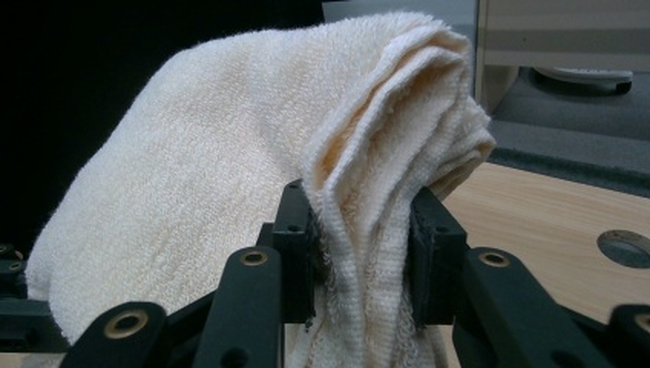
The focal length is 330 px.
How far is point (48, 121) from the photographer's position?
0.91 metres

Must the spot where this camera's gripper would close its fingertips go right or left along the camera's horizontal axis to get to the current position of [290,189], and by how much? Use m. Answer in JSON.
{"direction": "left", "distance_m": 0.018}

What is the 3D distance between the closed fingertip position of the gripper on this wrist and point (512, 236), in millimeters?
336

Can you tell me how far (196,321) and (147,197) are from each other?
0.185 feet

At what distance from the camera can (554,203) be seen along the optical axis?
396 mm

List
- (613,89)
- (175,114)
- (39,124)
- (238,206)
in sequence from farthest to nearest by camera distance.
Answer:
(613,89)
(39,124)
(175,114)
(238,206)

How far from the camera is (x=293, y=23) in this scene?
139.1 centimetres

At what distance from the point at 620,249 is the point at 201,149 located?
41.4 centimetres

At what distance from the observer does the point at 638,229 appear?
1.132ft

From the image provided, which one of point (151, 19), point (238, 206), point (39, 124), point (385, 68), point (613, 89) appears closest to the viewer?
point (385, 68)

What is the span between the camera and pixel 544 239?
1.184 feet

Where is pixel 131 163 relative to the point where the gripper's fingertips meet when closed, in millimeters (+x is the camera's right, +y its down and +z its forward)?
(-78, -16, 6)

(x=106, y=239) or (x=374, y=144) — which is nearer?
(x=374, y=144)

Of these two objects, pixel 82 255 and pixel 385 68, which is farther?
pixel 82 255

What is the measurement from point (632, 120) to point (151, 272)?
1.75 metres

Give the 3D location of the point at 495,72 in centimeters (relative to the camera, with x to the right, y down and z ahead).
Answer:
(75.7, -49.3, 145.3)

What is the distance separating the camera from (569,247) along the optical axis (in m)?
0.35

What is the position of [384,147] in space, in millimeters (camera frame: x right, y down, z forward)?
(15, -9, 83)

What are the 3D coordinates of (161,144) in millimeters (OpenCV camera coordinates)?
(-57, -14, 116)

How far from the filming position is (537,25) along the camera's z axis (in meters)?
1.10

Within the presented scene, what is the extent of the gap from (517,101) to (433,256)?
180.3 centimetres

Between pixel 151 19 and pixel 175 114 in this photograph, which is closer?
pixel 175 114

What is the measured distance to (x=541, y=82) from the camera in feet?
5.42

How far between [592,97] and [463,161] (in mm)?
1823

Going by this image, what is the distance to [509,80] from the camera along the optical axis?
1655 mm

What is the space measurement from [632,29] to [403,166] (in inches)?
52.34

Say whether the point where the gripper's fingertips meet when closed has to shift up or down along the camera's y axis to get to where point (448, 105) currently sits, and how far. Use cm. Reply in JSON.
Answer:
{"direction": "up", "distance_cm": 2.8}
